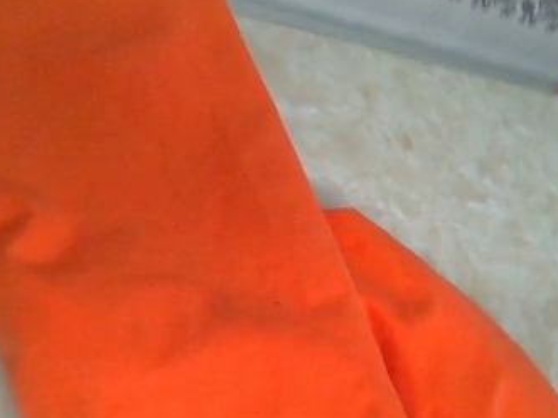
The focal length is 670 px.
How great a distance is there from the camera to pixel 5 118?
0.334m

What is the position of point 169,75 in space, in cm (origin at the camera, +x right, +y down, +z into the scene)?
(-6.2, -7.5, 38.3)

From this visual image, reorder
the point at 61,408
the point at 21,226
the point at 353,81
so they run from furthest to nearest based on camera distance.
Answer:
the point at 353,81 → the point at 21,226 → the point at 61,408

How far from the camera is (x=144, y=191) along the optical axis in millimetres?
335

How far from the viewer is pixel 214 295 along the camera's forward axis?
0.982 feet

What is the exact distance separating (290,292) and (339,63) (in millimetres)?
250

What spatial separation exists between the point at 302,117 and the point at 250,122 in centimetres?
9.5

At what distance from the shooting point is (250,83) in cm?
39.4

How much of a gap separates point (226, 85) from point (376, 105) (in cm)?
15.8

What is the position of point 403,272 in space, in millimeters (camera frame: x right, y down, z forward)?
(68, 35, 365)

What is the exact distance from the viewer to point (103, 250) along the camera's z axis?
0.302 meters

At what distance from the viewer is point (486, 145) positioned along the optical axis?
557mm

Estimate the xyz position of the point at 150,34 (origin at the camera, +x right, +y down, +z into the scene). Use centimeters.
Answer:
(-7.5, -10.1, 39.7)

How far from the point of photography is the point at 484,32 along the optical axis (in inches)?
23.72

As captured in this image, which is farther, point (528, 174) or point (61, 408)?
point (528, 174)

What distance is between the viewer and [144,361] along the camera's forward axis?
26.9 centimetres

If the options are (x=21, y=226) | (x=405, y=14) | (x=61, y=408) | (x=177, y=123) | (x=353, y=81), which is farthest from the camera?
(x=405, y=14)

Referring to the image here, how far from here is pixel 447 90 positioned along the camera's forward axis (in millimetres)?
563

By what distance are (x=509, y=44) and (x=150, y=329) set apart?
48.1 centimetres

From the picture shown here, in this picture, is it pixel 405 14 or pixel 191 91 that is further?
pixel 405 14

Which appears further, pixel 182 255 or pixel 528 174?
pixel 528 174

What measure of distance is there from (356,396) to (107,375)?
0.106 m

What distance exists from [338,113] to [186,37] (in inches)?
5.13
